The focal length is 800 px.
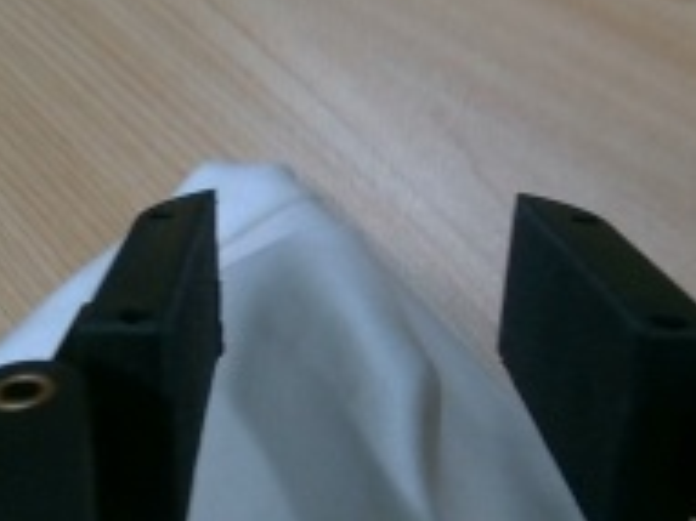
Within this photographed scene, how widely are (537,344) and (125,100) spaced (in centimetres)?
12.1

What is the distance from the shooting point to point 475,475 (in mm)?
117

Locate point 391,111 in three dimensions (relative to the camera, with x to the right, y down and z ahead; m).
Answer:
(0.009, -0.032, 0.170)

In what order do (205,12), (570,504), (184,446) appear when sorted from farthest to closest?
(205,12) → (570,504) → (184,446)

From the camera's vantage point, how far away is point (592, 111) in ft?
0.54

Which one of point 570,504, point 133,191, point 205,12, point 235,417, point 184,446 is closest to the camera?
point 184,446

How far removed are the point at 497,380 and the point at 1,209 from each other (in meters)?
0.11

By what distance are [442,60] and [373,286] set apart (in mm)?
59

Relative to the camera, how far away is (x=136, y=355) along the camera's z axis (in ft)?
0.23

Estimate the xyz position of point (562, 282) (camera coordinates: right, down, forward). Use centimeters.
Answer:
(2.3, 0.2, 8.8)

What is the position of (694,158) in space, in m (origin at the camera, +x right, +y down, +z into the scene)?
(0.067, -0.020, 0.159)

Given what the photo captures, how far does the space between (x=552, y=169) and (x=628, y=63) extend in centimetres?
3.1

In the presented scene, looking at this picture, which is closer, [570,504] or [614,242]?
[614,242]

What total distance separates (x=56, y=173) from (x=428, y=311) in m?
0.09

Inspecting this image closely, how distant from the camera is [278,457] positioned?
128 millimetres

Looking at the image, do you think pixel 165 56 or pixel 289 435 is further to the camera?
pixel 165 56

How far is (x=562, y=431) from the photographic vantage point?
8.8cm

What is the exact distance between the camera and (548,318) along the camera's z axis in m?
0.09

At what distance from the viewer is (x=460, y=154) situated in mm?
163

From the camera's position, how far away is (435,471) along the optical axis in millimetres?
117

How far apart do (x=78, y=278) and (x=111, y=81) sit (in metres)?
0.05

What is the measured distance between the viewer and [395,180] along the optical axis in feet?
0.53

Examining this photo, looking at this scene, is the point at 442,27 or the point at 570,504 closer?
the point at 570,504
